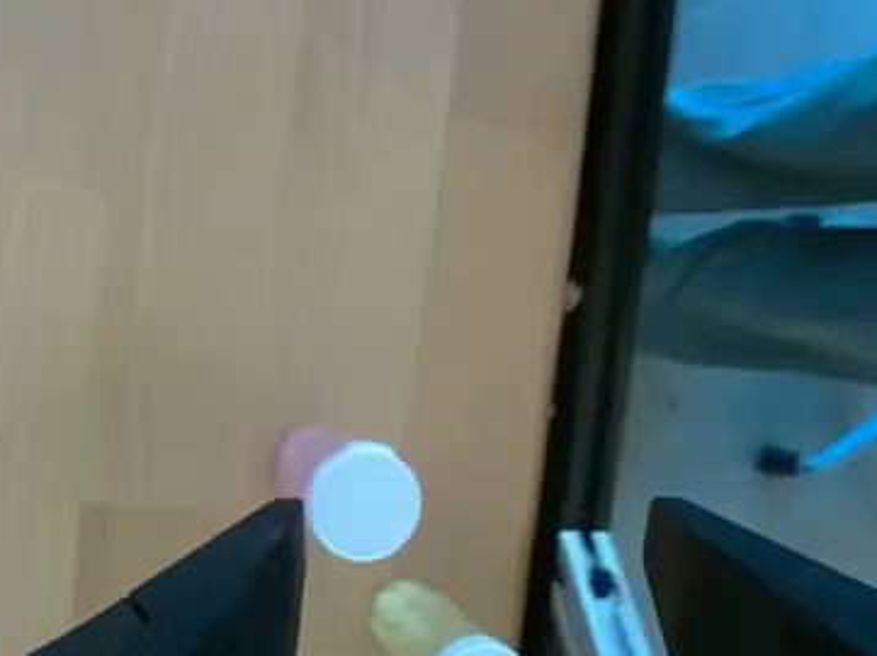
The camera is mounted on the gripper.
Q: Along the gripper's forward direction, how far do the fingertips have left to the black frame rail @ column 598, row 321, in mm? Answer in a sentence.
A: The approach-axis offset between the TCP and the black frame rail @ column 598, row 321 is 166 mm.
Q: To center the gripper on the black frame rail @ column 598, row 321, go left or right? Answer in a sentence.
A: In this image, the black frame rail @ column 598, row 321 sits on the gripper's right.
